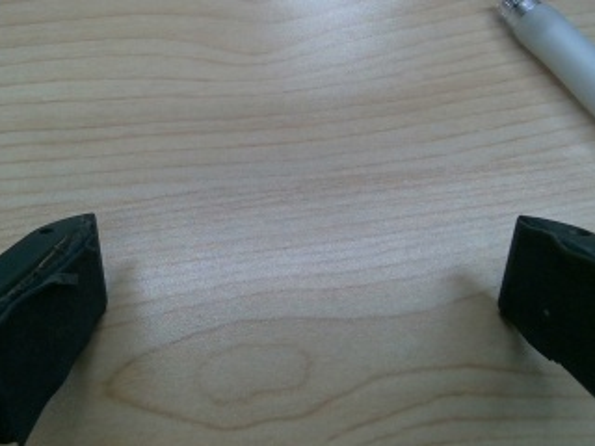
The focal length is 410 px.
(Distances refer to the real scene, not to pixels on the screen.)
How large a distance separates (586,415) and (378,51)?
0.110m

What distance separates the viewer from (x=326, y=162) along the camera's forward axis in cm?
11.2

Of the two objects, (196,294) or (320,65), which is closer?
(196,294)

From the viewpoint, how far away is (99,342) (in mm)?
88

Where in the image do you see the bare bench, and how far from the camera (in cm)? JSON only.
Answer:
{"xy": [238, 140], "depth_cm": 11.4}

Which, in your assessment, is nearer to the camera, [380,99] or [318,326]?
[318,326]

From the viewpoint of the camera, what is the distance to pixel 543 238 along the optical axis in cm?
7.4

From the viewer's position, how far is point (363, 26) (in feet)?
0.446

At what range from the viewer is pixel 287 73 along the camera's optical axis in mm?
125

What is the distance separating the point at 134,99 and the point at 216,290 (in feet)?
0.213

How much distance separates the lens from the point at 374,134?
0.386ft

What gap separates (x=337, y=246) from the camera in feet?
0.336

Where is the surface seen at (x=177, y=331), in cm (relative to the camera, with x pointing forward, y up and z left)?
(9.1, -2.5, 2.8)

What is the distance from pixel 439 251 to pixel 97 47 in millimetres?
121

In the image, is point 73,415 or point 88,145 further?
point 88,145

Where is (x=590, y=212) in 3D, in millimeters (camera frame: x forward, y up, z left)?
(112, 3, -76)

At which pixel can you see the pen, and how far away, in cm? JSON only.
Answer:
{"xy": [581, 75], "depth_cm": 12.2}

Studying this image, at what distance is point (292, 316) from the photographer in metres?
0.094

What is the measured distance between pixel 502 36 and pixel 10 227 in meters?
0.160
